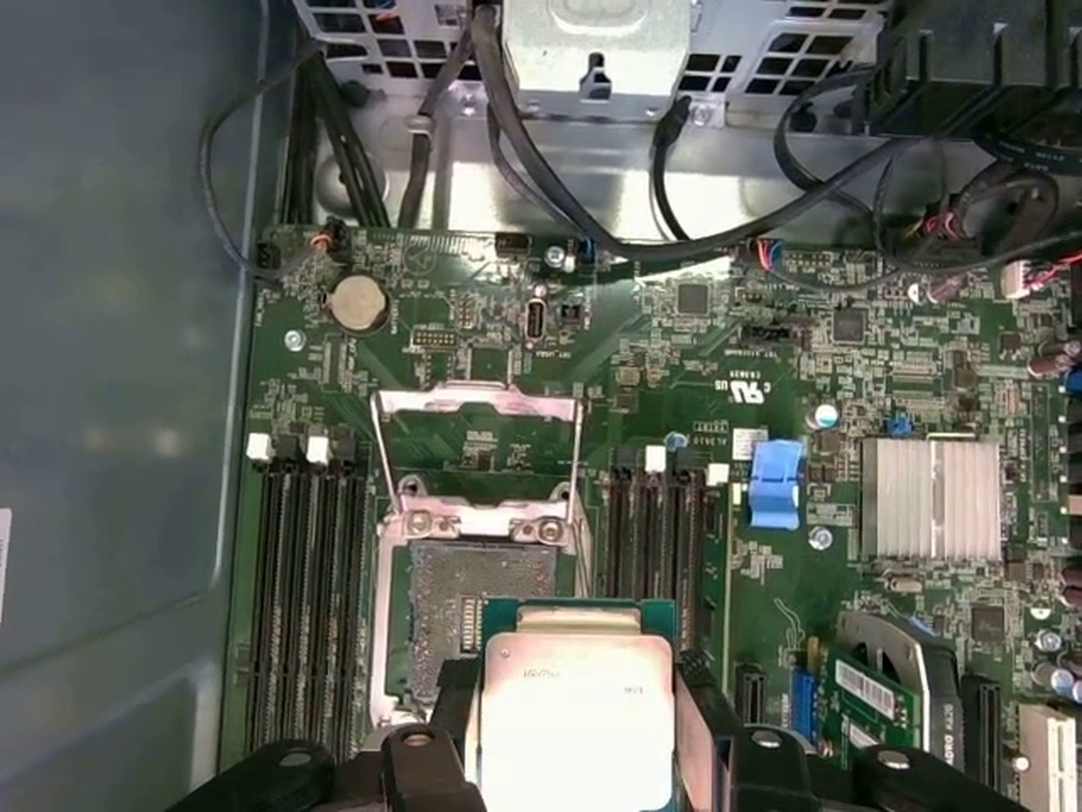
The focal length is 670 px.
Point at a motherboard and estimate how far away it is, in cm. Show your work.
Location: (829, 472)
Opposite edges: (241, 491), (1068, 537)
Span in pixels = √((1068 - 241)² + (537 - 491)²) = 828 px
Real span ≈ 30.0 cm
Depth = focal length × real span / span in pixels = 670 × 30.0 / 828 = 24.3 cm
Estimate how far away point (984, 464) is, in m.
0.23
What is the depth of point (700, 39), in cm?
23.0
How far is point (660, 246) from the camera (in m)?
0.24
